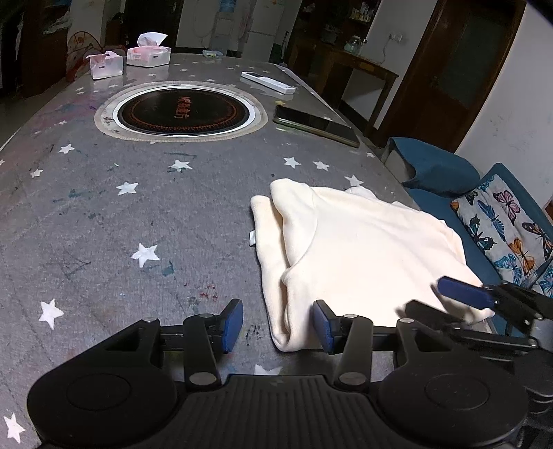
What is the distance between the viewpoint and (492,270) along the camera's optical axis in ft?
2.927

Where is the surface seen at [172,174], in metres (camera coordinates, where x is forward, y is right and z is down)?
(0.254, -0.113, -0.074)

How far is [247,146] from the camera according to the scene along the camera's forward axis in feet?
1.082

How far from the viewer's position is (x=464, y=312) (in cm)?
20.5

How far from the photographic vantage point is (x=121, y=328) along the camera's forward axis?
14.2 centimetres

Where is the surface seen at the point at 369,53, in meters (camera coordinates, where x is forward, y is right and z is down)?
(2.090, 0.995, -2.056)

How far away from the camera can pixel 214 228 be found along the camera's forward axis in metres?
0.221

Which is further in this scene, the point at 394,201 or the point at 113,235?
the point at 394,201

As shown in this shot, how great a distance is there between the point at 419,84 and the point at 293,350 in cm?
253.7

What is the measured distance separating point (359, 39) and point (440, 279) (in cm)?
289.3

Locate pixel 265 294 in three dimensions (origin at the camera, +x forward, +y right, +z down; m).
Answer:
(0.185, -0.009, 0.038)

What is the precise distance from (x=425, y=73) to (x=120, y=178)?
2.525 meters

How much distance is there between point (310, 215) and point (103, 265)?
0.588 feet

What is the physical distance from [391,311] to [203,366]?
6.44 inches

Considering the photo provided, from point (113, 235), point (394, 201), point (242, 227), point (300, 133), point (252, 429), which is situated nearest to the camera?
point (252, 429)

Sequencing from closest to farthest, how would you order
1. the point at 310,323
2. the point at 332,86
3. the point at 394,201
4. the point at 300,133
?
the point at 310,323, the point at 394,201, the point at 300,133, the point at 332,86

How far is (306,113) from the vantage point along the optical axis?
456 millimetres

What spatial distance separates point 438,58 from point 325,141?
2.278 meters

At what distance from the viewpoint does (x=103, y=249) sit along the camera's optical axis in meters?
0.174

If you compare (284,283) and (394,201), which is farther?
(394,201)

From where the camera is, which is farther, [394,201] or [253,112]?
[253,112]

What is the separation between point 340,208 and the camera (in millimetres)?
253

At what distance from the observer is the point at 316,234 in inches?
8.11
